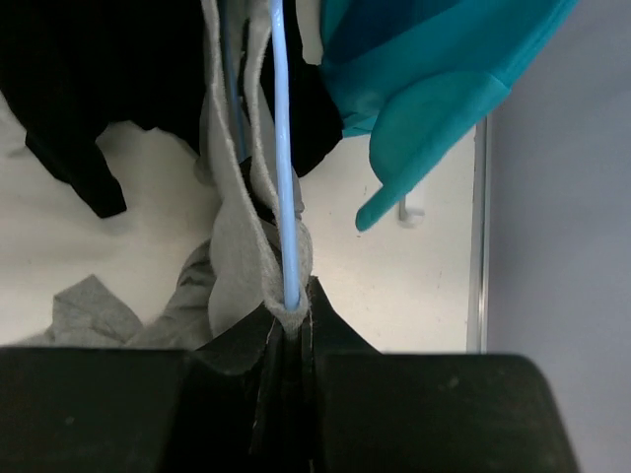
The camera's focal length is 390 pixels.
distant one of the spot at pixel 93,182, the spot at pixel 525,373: The spot at pixel 93,182.
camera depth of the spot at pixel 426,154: 26 cm.
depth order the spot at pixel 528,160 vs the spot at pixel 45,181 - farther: The spot at pixel 528,160.
